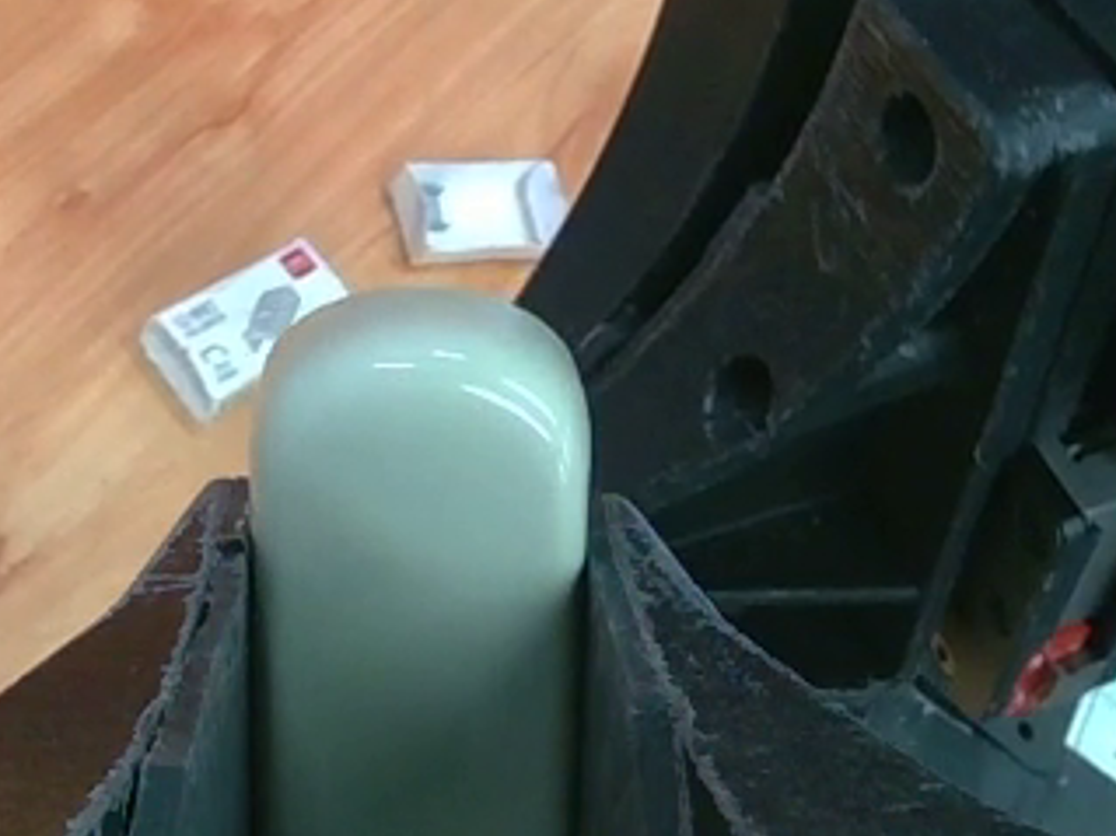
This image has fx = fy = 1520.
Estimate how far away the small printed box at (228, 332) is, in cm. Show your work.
Actual size ≈ 5.7 cm
Edges: (164, 381), (324, 261)
Apparent size = sqrt((324 - 164)^2 + (381 - 261)^2) = 200 px
Distance = focal length * actual size / apparent size = 1520 * 5.7 / 200 = 43.3 cm
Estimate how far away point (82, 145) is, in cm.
44.3
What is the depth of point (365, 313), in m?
0.12
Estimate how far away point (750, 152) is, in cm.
14.9
